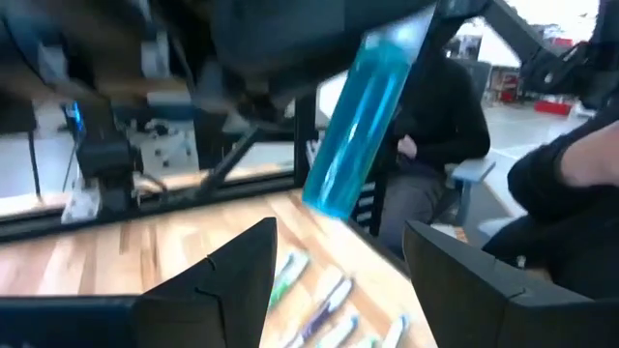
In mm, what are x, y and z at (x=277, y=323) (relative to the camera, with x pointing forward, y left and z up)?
(350, 39, -164)

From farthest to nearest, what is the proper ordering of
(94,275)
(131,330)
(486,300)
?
(94,275) → (486,300) → (131,330)

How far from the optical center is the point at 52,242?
466 millimetres

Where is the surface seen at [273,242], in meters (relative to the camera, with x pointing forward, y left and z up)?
(0.101, 0.013, -0.021)

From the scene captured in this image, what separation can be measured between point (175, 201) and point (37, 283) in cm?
22.2

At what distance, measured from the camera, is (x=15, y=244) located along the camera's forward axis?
0.456 meters

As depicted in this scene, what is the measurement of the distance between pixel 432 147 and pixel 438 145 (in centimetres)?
2.5

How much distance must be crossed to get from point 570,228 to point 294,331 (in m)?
0.470

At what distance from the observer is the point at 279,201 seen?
0.628m

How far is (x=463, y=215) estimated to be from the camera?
125.6 cm

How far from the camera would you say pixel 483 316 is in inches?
2.55

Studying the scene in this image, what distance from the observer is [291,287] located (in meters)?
0.402

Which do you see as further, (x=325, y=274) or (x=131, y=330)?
(x=325, y=274)

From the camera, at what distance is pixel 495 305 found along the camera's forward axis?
61 mm

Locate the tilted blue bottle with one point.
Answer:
[368, 116]

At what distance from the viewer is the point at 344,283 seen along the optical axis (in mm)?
411

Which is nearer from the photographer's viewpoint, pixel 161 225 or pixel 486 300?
pixel 486 300

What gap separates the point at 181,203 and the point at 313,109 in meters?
0.313
